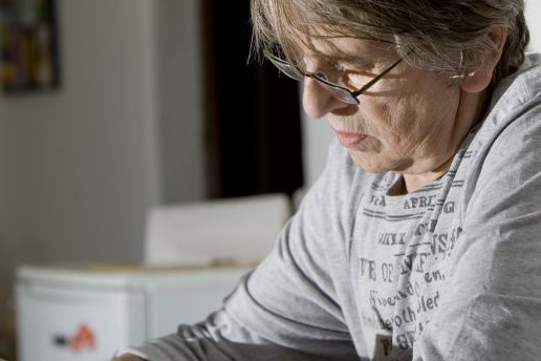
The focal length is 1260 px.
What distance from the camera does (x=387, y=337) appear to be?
4.32 ft

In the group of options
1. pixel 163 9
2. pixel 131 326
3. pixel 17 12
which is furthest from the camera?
pixel 17 12

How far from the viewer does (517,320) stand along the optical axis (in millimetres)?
996

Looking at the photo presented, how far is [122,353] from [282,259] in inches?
8.6

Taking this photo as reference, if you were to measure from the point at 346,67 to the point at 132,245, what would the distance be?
3.08 meters

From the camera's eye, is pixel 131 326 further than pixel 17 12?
No

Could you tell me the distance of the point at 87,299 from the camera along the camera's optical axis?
259cm

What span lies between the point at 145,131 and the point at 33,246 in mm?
1009

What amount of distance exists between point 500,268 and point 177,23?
3.15 m

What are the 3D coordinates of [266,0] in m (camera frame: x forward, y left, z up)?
(1.27, 0.00, 0.18)

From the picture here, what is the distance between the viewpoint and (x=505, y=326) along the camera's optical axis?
3.27ft

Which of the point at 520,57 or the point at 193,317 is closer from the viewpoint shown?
the point at 520,57

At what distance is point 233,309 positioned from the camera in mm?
1527

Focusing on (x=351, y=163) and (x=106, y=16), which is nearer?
(x=351, y=163)

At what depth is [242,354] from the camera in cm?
149

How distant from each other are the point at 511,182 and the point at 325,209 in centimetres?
38

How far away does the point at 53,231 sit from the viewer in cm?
472

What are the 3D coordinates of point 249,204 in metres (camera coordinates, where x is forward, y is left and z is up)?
(2.76, 0.05, -0.05)

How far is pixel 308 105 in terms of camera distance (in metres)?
1.25

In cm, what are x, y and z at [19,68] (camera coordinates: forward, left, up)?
(487, 96, 43)

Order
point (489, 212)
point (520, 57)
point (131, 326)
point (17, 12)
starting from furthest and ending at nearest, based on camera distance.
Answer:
1. point (17, 12)
2. point (131, 326)
3. point (520, 57)
4. point (489, 212)

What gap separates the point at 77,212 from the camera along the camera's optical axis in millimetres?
4539

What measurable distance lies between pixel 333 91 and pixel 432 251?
0.19 metres
